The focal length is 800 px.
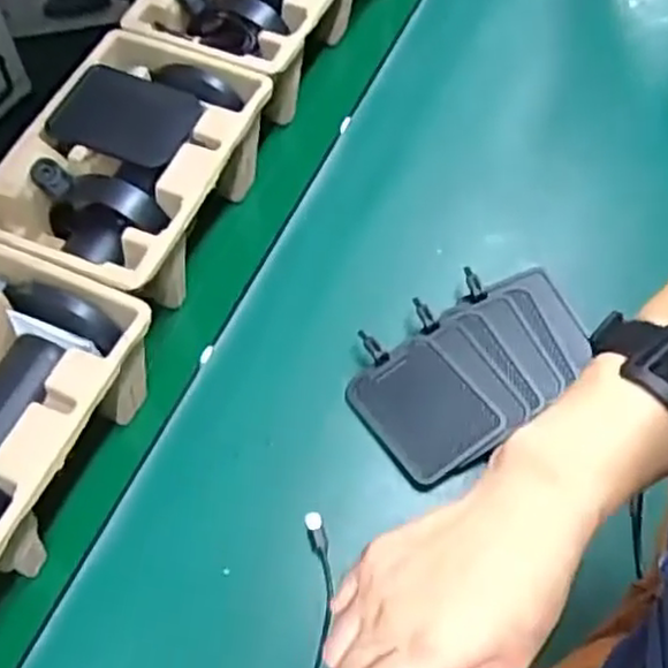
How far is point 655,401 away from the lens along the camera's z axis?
1.084 ft

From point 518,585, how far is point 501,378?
0.297m

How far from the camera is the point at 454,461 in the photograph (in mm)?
562

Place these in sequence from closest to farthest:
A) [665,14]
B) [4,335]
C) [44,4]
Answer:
[4,335], [44,4], [665,14]

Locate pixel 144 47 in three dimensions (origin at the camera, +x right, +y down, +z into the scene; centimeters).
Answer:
(-15.7, -23.7, 66.4)

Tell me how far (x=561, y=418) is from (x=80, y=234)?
0.396m

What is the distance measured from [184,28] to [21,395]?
368 mm

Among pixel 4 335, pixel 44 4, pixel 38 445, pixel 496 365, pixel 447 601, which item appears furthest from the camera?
pixel 44 4

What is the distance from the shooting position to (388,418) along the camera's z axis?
582mm

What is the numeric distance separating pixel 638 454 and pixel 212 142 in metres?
0.399

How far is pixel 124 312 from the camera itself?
519 mm

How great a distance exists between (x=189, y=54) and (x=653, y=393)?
1.585ft

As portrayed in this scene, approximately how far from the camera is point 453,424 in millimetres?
577

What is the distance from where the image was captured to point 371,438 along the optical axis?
585 mm

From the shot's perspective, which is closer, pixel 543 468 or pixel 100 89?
pixel 543 468

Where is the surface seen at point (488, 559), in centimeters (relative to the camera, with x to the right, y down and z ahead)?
(6.1, 8.9, 31.6)

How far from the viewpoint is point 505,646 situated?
0.299m

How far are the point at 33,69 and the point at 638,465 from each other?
2.478 feet

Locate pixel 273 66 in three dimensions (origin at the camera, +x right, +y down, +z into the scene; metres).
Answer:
(-0.050, -0.217, 0.656)

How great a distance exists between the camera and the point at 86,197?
57.6 cm

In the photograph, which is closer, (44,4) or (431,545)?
(431,545)

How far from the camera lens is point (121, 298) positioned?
51.8 centimetres

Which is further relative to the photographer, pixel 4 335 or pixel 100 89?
pixel 100 89
